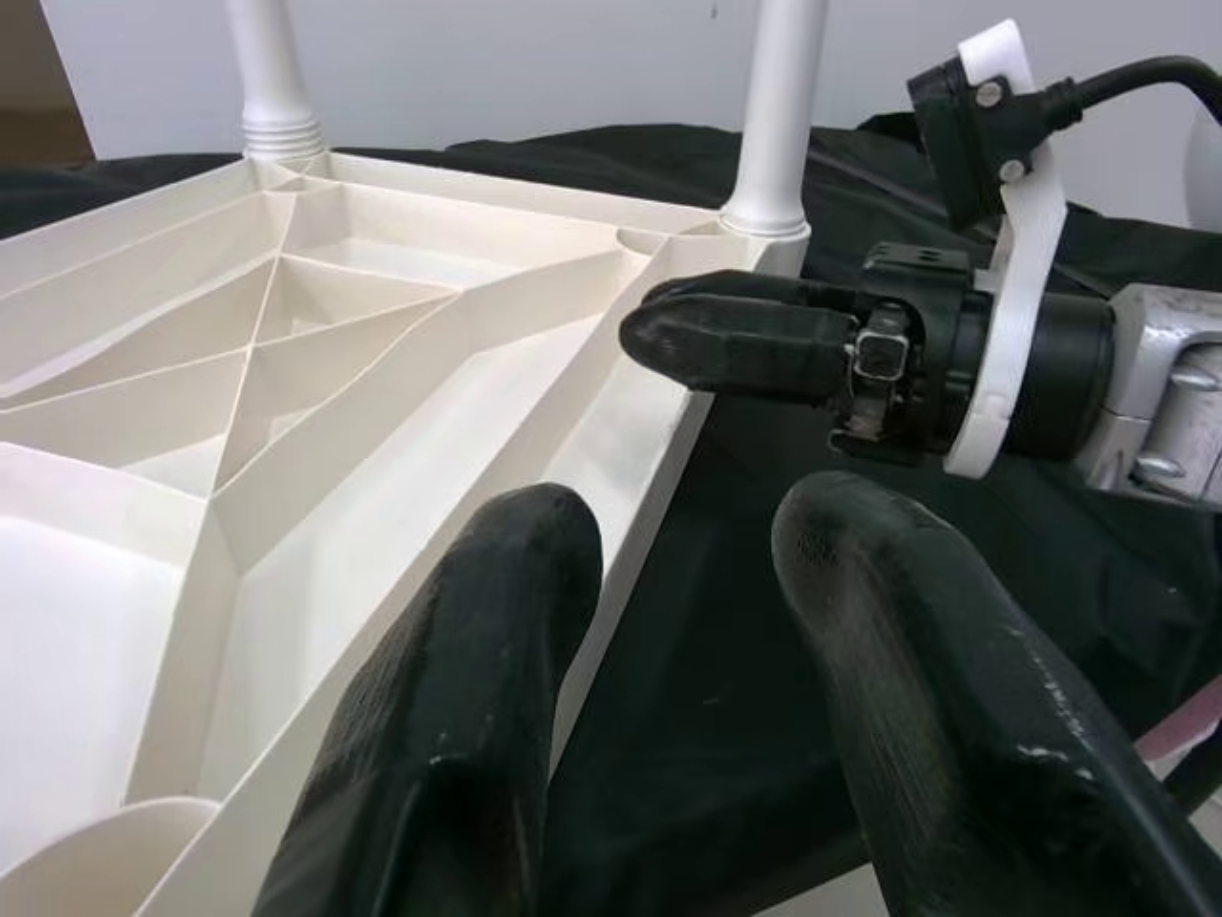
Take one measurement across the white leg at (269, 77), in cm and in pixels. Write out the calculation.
Real size ≈ 3.1 cm
Opposite edges: (243, 82), (301, 72)
Apparent size = √((301 - 243)² + (82 - 72)²) = 59 px
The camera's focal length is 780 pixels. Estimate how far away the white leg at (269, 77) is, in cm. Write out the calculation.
Distance = focal length × real size / apparent size = 780 × 3.1 / 59 = 41.0 cm
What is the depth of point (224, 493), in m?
0.197
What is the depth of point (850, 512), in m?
0.084
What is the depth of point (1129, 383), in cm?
18.6
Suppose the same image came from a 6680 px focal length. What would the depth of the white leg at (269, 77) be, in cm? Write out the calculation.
Distance = focal length × real size / apparent size = 6680 × 3.1 / 59 = 351.0 cm
